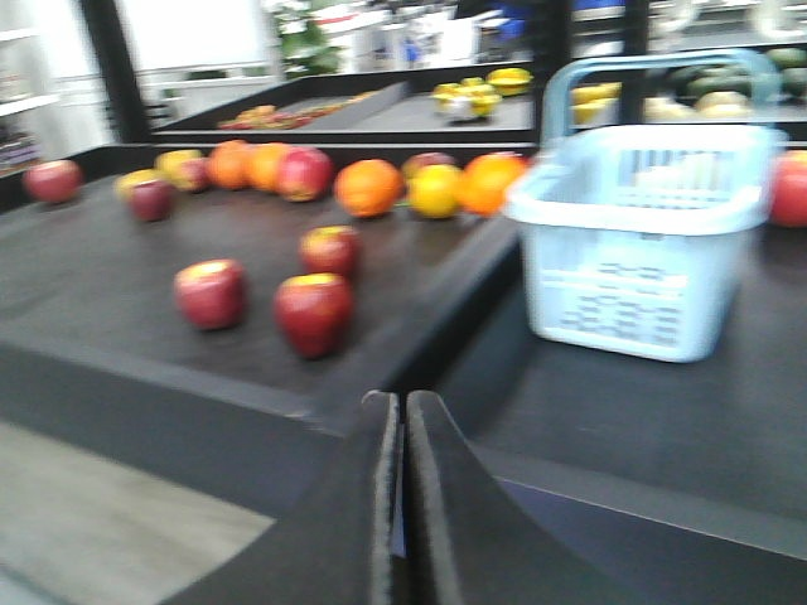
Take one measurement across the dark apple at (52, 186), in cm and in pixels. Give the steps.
Real size ≈ 8.8 cm
Edge pixels: (52, 160), (52, 202)
Size in the image = 202 - 160 = 42 px
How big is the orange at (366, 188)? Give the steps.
Real size ≈ 11.1 cm
Edge pixels: (334, 188), (402, 188)
Size in the image = 402 - 334 = 68 px
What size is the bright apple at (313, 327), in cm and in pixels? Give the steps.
Real size ≈ 8.7 cm
Edge pixels: (313, 274), (313, 358)
Size in the image = 358 - 274 = 84 px
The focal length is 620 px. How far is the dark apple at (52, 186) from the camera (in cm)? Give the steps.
Distance from the camera = focal length × real size / size in the image = 620 × 8.8 / 42 = 129.9 cm
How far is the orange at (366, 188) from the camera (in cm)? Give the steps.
Distance from the camera = focal length × real size / size in the image = 620 × 11.1 / 68 = 101.2 cm
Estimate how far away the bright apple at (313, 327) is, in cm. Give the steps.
Distance from the camera = focal length × real size / size in the image = 620 × 8.7 / 84 = 64.2 cm
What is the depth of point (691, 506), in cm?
33.6
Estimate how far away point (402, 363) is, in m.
0.499
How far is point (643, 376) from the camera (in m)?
0.553
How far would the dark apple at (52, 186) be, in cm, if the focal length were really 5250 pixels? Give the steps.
Distance from the camera = focal length × real size / size in the image = 5250 × 8.8 / 42 = 1100.0 cm
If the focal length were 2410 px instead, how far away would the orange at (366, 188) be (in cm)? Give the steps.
Distance from the camera = focal length × real size / size in the image = 2410 × 11.1 / 68 = 393.4 cm
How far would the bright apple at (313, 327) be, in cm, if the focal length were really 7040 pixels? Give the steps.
Distance from the camera = focal length × real size / size in the image = 7040 × 8.7 / 84 = 729.1 cm
